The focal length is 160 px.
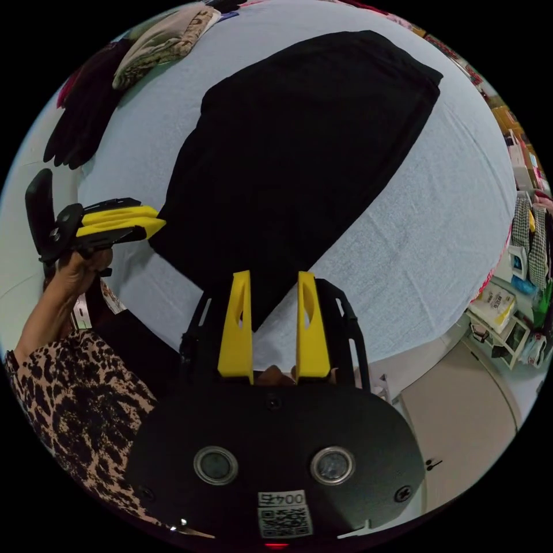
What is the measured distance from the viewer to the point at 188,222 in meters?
0.203

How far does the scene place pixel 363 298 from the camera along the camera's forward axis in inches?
8.36

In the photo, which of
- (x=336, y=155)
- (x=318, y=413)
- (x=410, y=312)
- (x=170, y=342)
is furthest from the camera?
(x=170, y=342)

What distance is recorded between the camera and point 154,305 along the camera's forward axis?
284mm

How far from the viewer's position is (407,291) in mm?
197

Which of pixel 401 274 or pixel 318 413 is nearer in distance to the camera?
pixel 318 413

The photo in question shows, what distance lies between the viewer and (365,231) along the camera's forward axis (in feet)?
0.599

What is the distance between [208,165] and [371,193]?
21.0cm

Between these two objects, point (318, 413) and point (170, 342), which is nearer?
point (318, 413)

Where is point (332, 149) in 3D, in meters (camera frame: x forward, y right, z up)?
(0.143, 0.062, 0.153)

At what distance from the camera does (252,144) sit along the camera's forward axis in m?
0.152

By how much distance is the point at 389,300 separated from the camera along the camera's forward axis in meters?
0.207

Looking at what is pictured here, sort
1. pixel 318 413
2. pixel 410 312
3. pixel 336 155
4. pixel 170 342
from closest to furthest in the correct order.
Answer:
1. pixel 318 413
2. pixel 336 155
3. pixel 410 312
4. pixel 170 342

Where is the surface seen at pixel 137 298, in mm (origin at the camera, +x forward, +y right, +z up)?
(289, -323, -36)

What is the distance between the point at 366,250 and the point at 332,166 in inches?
4.41

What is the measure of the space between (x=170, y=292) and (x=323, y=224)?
0.282m

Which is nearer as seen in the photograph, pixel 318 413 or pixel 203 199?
pixel 318 413

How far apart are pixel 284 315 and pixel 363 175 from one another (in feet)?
0.705

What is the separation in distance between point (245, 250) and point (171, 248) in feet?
0.433

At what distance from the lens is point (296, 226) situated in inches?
7.29

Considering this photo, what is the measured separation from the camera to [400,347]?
23.2 centimetres

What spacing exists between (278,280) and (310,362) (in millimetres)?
156

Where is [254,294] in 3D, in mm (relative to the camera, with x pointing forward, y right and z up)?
(227, -34, -15)
